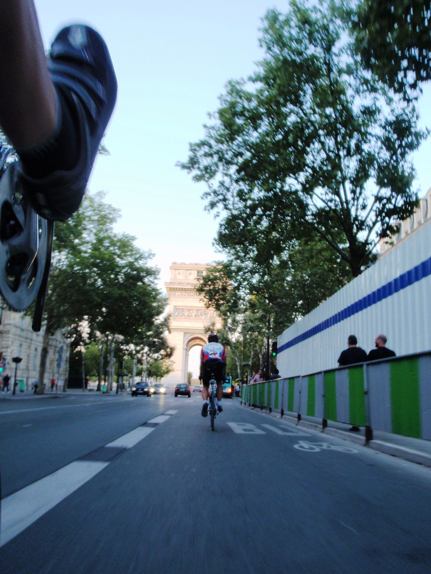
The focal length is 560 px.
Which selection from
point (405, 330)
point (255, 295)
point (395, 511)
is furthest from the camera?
point (255, 295)

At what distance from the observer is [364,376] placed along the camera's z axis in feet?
28.0

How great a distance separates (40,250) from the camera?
1587mm

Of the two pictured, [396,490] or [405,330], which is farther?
[405,330]

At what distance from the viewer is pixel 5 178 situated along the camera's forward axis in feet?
4.40

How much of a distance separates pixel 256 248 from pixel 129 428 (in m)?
13.7

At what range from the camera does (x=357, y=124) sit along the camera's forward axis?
56.6 feet

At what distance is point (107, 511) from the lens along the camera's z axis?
3.24 meters

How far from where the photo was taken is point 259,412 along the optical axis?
2233 centimetres

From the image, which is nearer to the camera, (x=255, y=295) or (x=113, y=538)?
(x=113, y=538)

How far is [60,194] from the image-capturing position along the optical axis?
145 centimetres

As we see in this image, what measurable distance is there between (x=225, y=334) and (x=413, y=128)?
5154 centimetres

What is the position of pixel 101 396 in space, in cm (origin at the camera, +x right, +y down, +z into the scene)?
(-942, 904, 4599)

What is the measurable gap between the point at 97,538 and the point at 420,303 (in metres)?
10.4

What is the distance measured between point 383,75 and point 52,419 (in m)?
8.49

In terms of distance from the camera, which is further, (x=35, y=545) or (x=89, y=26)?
(x=35, y=545)

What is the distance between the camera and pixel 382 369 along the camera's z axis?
7723mm

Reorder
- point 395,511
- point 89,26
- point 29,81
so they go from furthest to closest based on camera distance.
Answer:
point 395,511 > point 89,26 > point 29,81

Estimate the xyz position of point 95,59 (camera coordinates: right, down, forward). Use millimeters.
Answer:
(-314, -599, 1462)

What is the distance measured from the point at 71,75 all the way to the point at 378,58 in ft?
24.1

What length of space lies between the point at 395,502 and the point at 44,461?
300cm

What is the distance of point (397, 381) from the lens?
7.00m

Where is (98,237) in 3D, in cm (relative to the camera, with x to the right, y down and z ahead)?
(-722, -305, 3440)
